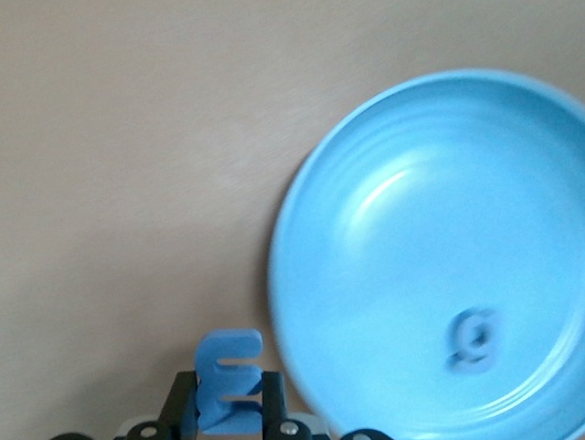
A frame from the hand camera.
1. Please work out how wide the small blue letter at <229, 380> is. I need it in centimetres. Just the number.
2.2
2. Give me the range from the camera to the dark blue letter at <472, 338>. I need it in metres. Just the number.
0.224
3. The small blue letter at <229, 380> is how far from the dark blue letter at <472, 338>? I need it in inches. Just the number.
5.8
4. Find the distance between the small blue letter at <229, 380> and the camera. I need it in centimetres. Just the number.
14.4
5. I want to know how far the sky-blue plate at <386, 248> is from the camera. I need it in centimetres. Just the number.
22.1
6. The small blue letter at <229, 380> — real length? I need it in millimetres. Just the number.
36
